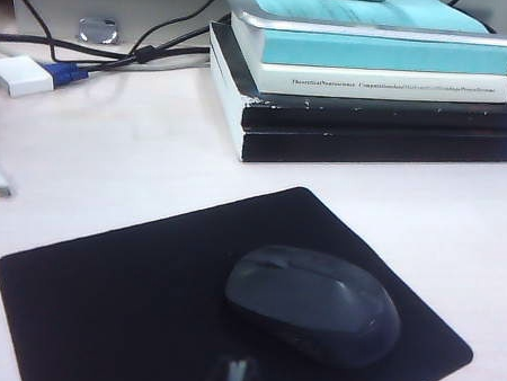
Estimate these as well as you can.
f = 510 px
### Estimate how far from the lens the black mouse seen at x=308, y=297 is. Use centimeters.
26.5 cm

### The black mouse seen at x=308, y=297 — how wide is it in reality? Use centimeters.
5.3 cm

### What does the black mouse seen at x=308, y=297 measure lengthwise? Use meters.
0.094 m

